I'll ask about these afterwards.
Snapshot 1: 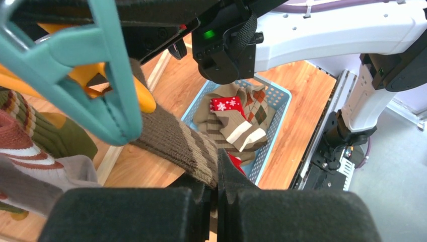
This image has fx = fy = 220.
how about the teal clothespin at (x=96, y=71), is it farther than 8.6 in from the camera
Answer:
No
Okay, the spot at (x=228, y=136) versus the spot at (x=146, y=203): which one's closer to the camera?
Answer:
Depth-wise, of the spot at (x=228, y=136) and the spot at (x=146, y=203), the nearer is the spot at (x=146, y=203).
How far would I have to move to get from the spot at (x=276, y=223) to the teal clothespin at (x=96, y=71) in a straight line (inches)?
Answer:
The distance of the spot at (x=276, y=223) from the teal clothespin at (x=96, y=71) is about 4.1 in.
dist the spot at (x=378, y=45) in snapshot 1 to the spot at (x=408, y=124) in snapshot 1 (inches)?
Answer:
The spot at (x=378, y=45) in snapshot 1 and the spot at (x=408, y=124) in snapshot 1 are 26.1 in apart.
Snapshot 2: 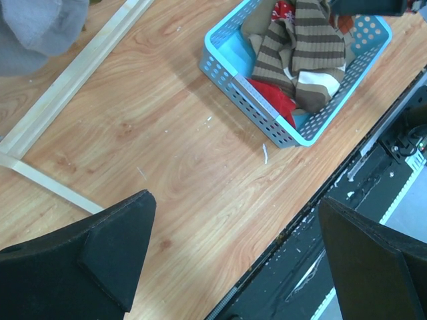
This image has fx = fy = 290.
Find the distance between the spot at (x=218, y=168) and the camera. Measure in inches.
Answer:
The distance from the camera to the spot at (x=218, y=168) is 17.5 in.
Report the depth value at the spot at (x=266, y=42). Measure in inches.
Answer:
From where the picture was taken, the spot at (x=266, y=42) is about 17.6 in away.
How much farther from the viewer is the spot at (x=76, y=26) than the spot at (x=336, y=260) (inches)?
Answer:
From the viewpoint, the spot at (x=76, y=26) is farther than the spot at (x=336, y=260) by approximately 6.8 in.
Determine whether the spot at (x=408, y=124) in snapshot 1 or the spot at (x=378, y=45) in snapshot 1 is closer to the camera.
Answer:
Comparing how far the spot at (x=408, y=124) in snapshot 1 and the spot at (x=378, y=45) in snapshot 1 are from the camera, the nearer is the spot at (x=378, y=45) in snapshot 1.
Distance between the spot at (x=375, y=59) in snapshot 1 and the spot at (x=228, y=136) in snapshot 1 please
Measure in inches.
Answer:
The spot at (x=375, y=59) in snapshot 1 and the spot at (x=228, y=136) in snapshot 1 sit about 12.5 in from each other.
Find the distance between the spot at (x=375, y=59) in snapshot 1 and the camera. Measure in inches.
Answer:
The scene depth at the spot at (x=375, y=59) in snapshot 1 is 12.1 in.
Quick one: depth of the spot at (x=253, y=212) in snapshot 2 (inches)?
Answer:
Judging by eye, the spot at (x=253, y=212) in snapshot 2 is 17.6 in from the camera.
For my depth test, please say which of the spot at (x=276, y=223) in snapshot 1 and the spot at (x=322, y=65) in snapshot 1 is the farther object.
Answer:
Ranking the spot at (x=276, y=223) in snapshot 1 and the spot at (x=322, y=65) in snapshot 1 by depth, the farther comes out as the spot at (x=322, y=65) in snapshot 1.
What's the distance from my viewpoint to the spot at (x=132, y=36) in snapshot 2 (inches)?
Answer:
The depth of the spot at (x=132, y=36) in snapshot 2 is 17.3 in.
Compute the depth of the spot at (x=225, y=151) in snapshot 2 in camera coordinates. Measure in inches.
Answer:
Along the camera's viewing axis, the spot at (x=225, y=151) in snapshot 2 is 17.7 in out.
